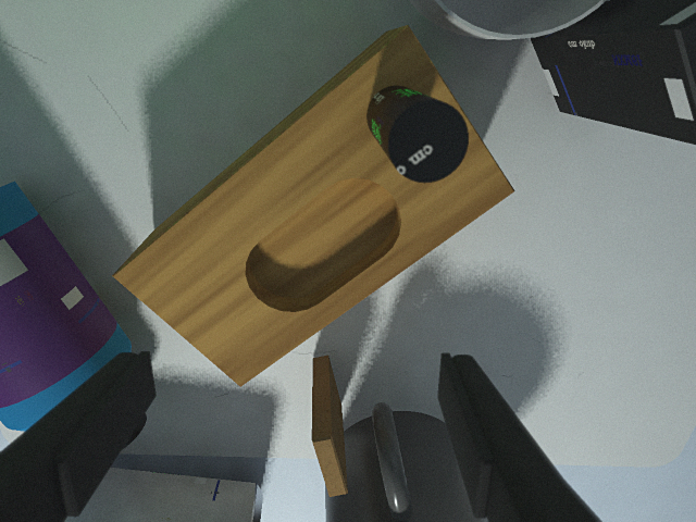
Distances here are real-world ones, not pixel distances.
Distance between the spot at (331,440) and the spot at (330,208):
4 in
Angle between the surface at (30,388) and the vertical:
74°
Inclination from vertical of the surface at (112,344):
4°
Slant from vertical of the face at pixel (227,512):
3°
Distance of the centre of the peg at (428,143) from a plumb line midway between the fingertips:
2 in
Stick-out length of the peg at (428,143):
2 in
